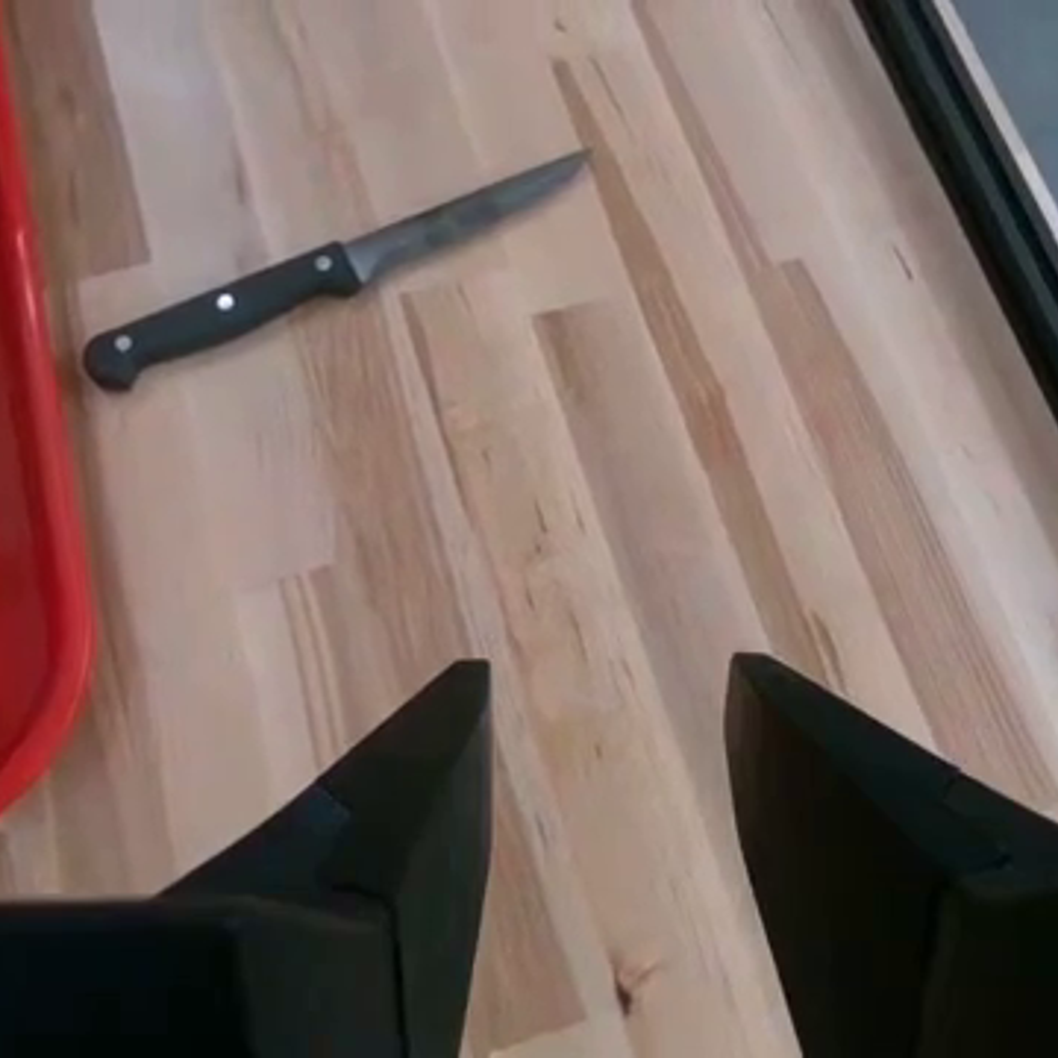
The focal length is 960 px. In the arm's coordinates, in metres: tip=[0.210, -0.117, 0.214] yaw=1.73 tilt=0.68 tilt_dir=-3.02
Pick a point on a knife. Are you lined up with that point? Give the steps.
Knife: at (336, 268)
Where the gripper would land, going straight down: (524, 801)
Offset right in the picture ≈ -0.072 m
Offset up in the picture ≈ 0.192 m
Picture right, in the arm's axes = (cos(yaw), sin(yaw)) = (cos(1.73), sin(1.73)) = (-0.159, 0.987)
Picture up, in the arm's axes = (-sin(yaw), cos(yaw)) = (-0.987, -0.159)
Move = offset right · picture right + offset up · picture up = -0.072 · (-0.159, 0.987) + 0.192 · (-0.987, -0.159) = (-0.178, -0.102) m
New position = tip + move = (0.210, -0.117) + (-0.178, -0.102) = (0.032, -0.219) m
Length of the move = √((-0.178)² + (-0.102)²) = 0.205 m
Lined up (within 0.02 m)? 0.205 ≥ 0.02, so no
